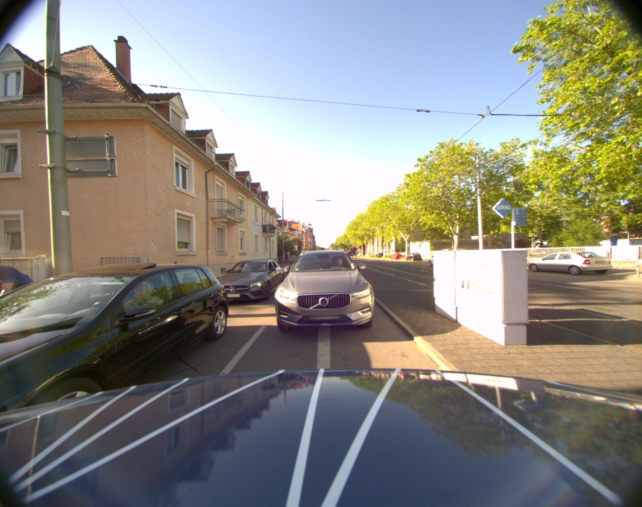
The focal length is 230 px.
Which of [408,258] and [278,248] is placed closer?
[278,248]

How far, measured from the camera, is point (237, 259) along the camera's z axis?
1875 cm

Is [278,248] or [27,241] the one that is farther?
[278,248]

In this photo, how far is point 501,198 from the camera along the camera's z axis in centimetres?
2796

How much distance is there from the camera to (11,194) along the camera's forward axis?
362 inches

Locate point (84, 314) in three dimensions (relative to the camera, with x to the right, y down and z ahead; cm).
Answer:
(-340, 83, 322)

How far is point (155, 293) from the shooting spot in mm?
3116

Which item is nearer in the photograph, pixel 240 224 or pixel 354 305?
pixel 354 305

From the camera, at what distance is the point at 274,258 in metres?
32.4

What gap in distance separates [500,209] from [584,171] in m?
11.8

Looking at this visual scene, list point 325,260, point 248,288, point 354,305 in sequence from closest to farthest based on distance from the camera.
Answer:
1. point 354,305
2. point 325,260
3. point 248,288

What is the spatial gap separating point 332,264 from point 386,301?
245 cm

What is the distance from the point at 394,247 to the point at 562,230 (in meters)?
44.8

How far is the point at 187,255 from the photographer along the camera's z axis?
11829mm

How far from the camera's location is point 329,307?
3791 millimetres

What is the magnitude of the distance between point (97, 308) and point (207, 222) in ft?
38.2

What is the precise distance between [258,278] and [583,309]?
907cm

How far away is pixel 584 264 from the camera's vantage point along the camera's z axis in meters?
13.3

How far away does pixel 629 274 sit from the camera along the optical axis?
12820 millimetres

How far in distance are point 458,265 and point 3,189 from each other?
54.5ft

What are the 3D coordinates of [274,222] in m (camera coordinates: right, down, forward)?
(-7.06, -4.95, 33.06)

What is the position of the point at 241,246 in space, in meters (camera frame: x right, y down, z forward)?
(-7.47, -0.84, 20.83)

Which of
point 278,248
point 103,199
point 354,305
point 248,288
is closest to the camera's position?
point 354,305
